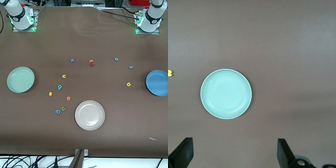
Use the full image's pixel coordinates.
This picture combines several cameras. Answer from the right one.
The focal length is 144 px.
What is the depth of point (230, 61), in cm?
55.8
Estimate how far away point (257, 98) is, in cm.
58.3
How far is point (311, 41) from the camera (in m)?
0.544
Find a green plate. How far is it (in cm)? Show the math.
Position in the image: (226, 94)
Edges: (200, 94), (252, 94)
Size in pixels = 252 - 200 = 52 px
Actual size ≈ 20.0 cm
Distance = focal length * actual size / size in pixels = 144 * 20.0 / 52 = 55.4 cm
